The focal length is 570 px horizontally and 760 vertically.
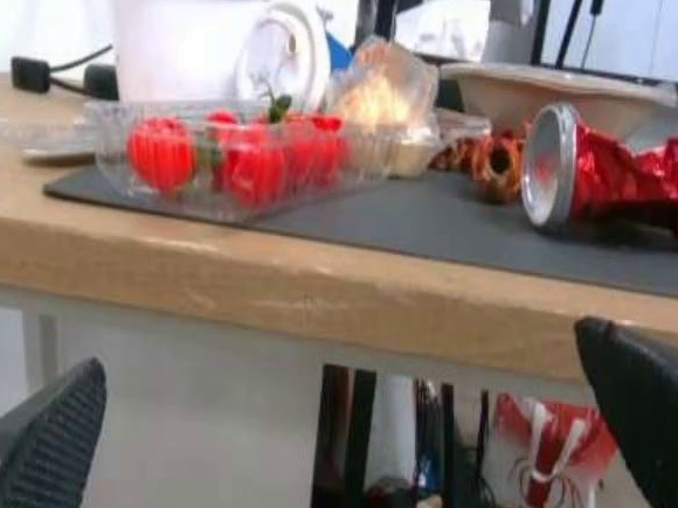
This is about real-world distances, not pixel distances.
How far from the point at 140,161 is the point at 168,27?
0.26 metres

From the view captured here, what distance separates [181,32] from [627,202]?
33.5 centimetres

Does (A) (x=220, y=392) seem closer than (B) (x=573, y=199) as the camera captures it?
No

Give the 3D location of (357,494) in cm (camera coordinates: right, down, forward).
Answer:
(3.5, 34.8, 107.9)

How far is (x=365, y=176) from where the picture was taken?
1.115 ft

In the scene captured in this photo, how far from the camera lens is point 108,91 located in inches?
23.42

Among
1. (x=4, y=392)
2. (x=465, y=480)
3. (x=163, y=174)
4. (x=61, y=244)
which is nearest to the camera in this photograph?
(x=61, y=244)

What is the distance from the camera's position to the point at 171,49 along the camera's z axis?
467mm

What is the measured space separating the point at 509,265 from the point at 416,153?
0.524 feet

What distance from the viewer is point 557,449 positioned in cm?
137.7

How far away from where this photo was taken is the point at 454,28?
764 millimetres

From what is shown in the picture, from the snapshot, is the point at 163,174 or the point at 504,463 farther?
the point at 504,463

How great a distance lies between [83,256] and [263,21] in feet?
0.88

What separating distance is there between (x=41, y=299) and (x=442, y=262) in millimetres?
163

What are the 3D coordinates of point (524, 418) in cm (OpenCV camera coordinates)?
(45.0, 30.5, 141.7)

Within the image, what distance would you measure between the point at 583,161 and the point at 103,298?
0.738ft

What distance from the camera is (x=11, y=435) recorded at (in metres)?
0.08

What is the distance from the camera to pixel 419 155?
15.59 inches

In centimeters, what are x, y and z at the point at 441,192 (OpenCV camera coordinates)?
(6.6, -2.9, 38.5)

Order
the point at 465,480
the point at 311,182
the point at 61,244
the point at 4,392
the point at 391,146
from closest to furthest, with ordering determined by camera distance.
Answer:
the point at 61,244 → the point at 311,182 → the point at 391,146 → the point at 4,392 → the point at 465,480

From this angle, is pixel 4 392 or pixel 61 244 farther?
pixel 4 392

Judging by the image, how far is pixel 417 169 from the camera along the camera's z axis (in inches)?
15.81

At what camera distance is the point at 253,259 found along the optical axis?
0.687 ft
